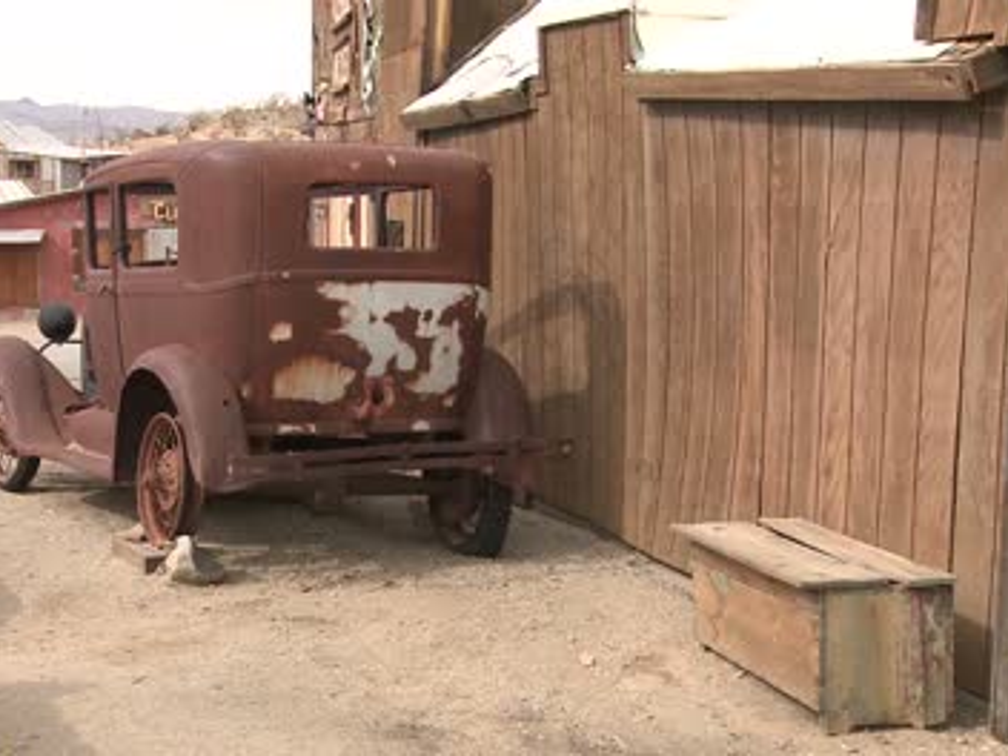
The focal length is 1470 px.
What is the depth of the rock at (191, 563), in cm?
717.6
